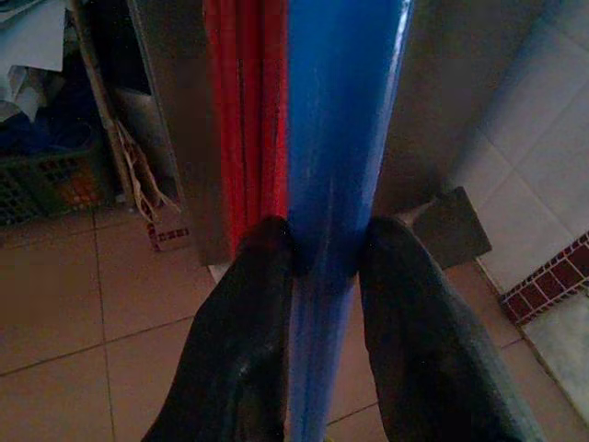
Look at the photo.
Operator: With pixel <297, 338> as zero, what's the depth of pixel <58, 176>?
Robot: around 614 millimetres
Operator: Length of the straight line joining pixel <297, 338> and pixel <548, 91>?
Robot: around 730 millimetres
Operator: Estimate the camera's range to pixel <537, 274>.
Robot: around 735 millimetres
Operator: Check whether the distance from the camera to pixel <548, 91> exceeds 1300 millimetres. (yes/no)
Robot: no
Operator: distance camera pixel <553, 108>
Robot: around 642 millimetres
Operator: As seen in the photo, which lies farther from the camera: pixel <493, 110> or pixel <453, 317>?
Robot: pixel <493, 110>
